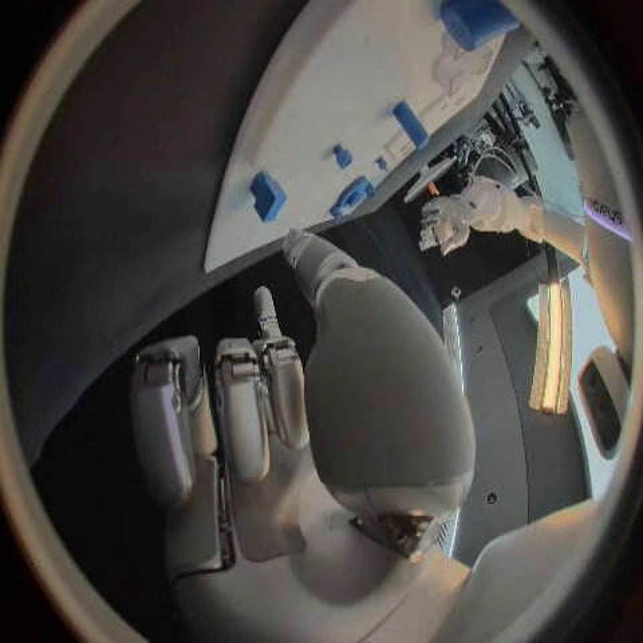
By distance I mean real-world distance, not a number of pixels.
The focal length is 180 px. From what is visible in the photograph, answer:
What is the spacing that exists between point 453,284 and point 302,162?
321.1 cm

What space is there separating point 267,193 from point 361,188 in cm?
21.4

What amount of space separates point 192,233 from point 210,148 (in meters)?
0.065

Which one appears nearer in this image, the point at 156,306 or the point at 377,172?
the point at 156,306

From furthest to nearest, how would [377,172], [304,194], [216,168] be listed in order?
[377,172] > [304,194] > [216,168]

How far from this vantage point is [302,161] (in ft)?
0.413

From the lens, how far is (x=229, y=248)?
17.8cm

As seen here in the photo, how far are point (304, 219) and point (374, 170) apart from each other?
149 mm

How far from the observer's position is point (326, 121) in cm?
9.4

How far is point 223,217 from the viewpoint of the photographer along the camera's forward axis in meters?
0.127

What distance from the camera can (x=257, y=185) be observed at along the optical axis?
11.5 centimetres

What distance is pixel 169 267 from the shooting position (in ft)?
0.411

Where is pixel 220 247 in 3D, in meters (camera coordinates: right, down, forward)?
(-0.096, -0.060, 0.160)

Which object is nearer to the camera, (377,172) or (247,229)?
(247,229)

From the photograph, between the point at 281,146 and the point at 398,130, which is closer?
the point at 281,146

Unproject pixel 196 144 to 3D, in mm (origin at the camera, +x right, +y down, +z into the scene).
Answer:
(-64, -76, 65)

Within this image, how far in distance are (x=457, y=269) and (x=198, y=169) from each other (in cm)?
321.9

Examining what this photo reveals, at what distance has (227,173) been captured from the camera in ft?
0.314

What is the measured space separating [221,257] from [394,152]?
277 millimetres

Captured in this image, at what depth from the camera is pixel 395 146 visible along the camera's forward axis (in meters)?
0.201

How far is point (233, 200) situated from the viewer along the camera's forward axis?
12.0 centimetres

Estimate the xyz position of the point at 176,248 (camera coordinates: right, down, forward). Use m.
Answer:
(-0.115, -0.048, 0.116)

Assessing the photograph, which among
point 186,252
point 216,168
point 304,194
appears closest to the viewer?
point 216,168
